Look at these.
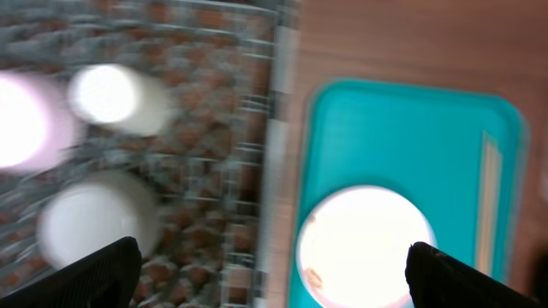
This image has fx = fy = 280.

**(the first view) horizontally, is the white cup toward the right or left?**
left

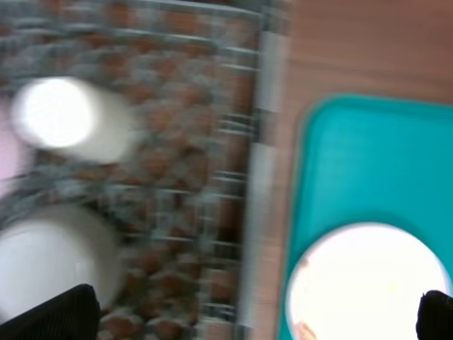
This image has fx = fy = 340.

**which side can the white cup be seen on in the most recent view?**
left

